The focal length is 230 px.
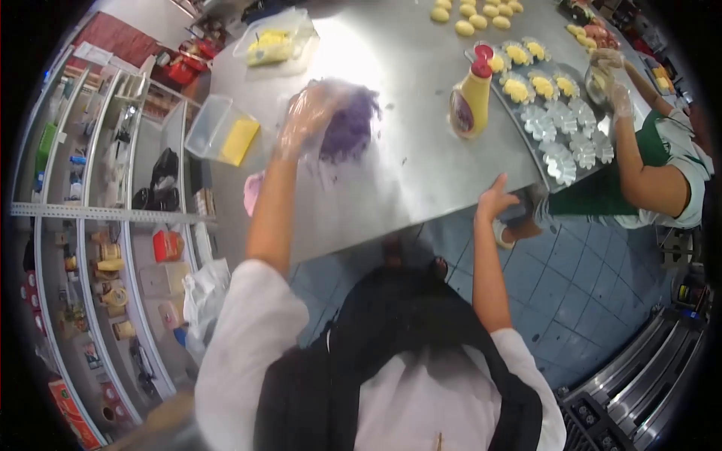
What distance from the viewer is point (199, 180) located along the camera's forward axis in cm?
183.3

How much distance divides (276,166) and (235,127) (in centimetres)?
44.4

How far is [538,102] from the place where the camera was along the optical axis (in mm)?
396

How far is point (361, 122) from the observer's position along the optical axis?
1.618 feet

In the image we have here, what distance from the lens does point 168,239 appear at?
1118 mm

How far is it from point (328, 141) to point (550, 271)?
1.59 metres

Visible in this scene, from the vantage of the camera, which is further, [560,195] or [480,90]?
[560,195]

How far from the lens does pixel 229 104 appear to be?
427 mm

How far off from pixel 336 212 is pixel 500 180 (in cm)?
38.0

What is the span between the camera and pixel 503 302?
1.127ft

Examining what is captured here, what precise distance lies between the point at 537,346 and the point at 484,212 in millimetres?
1528

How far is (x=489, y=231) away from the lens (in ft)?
1.41

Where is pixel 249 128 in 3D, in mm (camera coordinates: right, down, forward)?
(-345, -308, 572)

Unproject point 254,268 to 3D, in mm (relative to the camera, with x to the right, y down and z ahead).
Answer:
(-147, 48, 280)

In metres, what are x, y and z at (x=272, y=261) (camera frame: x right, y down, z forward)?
(-0.143, 0.045, 0.331)

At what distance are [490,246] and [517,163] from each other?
0.709 ft

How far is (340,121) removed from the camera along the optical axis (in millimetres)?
467

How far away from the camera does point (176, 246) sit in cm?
117.2

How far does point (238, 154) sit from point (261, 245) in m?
0.42
